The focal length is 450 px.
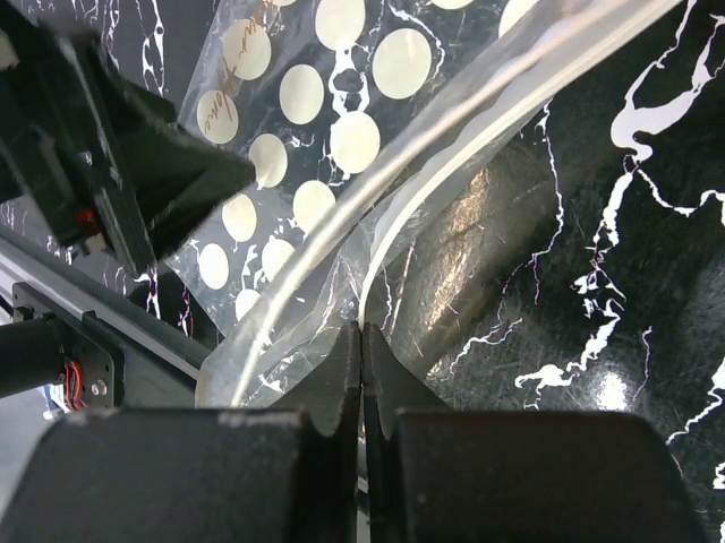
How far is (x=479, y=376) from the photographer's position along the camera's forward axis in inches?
7.83

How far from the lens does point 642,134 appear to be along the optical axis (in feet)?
0.500

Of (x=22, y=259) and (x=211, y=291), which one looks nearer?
(x=211, y=291)

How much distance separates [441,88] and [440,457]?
0.606ft

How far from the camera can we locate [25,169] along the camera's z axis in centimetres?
16.2

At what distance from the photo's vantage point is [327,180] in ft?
0.751

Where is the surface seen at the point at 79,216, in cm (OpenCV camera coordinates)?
(-12.2, -2.5, 18.7)

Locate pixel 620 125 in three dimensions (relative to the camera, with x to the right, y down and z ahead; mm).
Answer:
(90, -54, 156)

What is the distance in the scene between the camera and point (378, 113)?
0.207 metres

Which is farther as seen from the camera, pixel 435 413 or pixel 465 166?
pixel 465 166

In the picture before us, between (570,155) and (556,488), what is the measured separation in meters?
0.161

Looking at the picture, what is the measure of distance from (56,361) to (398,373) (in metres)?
0.416

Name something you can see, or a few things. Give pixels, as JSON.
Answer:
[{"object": "transparent white-dotted zip-top bag", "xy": [307, 148]}]

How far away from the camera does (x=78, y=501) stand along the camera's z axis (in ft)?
0.099

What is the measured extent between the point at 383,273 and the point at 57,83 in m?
0.147

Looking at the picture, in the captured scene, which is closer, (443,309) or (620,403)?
(620,403)

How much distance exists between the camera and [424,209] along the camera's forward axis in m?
0.203

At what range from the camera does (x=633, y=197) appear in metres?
0.157
